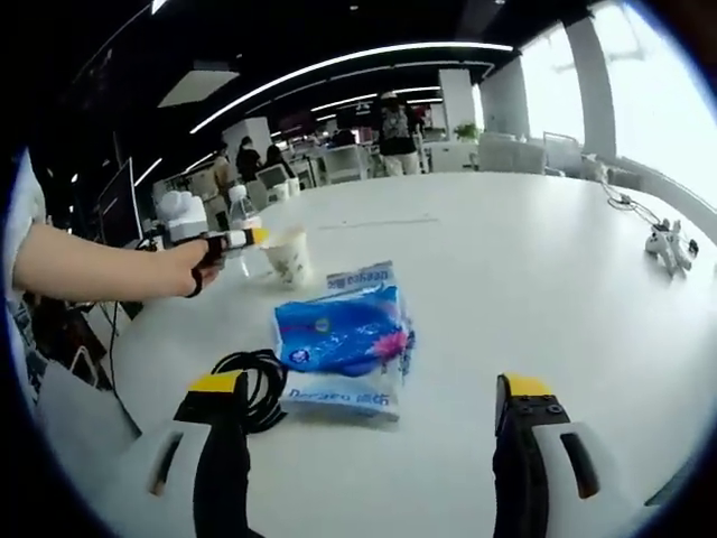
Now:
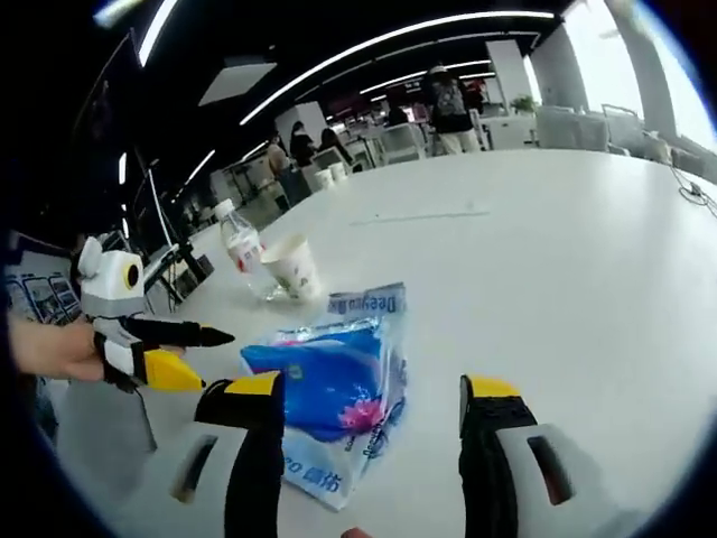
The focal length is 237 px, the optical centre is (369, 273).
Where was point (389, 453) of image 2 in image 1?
[414, 371]
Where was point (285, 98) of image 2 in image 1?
[237, 110]
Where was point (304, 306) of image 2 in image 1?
[295, 291]
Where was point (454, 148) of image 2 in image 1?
[395, 170]
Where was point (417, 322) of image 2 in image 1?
[403, 289]
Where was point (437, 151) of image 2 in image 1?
[377, 173]
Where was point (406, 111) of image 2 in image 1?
[353, 133]
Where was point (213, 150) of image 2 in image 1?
[160, 158]
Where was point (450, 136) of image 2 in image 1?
[393, 158]
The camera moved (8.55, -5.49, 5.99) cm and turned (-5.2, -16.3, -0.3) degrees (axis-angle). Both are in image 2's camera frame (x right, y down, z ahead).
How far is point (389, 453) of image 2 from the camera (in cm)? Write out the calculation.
Same point in image 1: (414, 371)
Lens distortion: too large to triangulate
Estimated depth ≈ 13.4 cm
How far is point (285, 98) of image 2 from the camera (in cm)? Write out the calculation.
Same point in image 1: (237, 110)
Lens distortion: too large to triangulate
Estimated depth ≈ 426.9 cm
